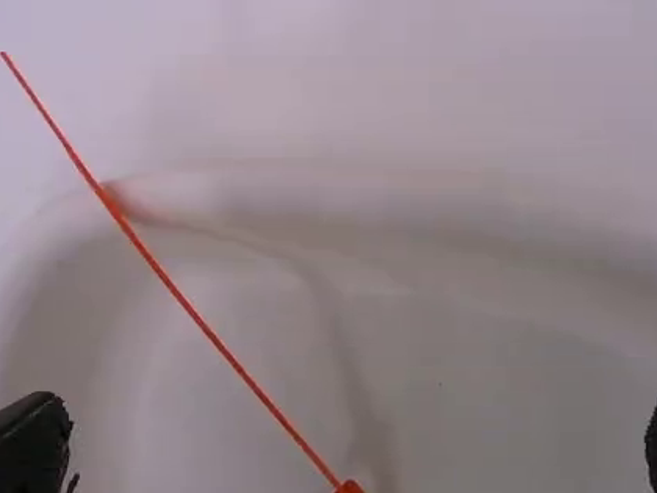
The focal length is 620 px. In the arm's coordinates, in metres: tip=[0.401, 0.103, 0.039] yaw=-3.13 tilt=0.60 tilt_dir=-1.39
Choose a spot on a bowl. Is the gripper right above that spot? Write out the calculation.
Bowl: pixel (560, 287)
Going straight down, the gripper lands at: (394, 366)
Error right in the picture ≈ 0.043 m
Error up in the picture ≈ 0.021 m
Picture right, in the arm's axes = (cos(yaw), sin(yaw)) = (cos(-3.13), sin(-3.13)) = (-1.000, -0.012)
Picture up, in the arm's axes = (-sin(yaw), cos(yaw)) = (0.012, -1.000)
Move = error right · picture right + error up · picture up = 0.043 · (-1.000, -0.012) + 0.021 · (0.012, -1.000) = (-0.043, -0.022) m
New position = tip + move = (0.401, 0.103) + (-0.043, -0.022) = (0.358, 0.081) m
Distance to move = √((-0.043)² + (-0.022)²) = 0.048 m
Lined up (within 0.02 m)? 0.048 ≥ 0.02, so no
